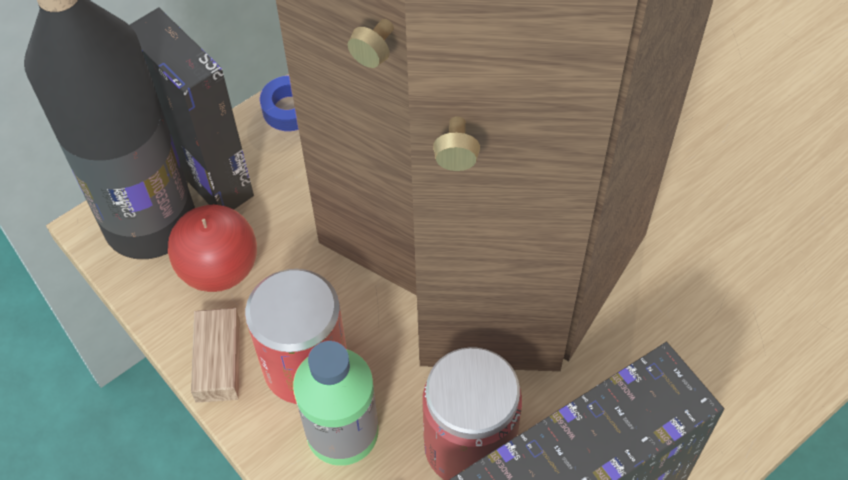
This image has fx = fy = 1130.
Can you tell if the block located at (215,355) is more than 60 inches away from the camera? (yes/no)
No.
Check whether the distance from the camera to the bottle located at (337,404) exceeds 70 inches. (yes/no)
No.
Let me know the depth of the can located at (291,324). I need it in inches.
34.5 inches.
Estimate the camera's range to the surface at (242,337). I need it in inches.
39.1 inches.
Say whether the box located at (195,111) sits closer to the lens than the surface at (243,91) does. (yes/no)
Yes.
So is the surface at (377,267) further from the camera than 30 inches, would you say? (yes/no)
Yes.
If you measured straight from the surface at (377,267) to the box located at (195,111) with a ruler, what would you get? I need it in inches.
8.4 inches.
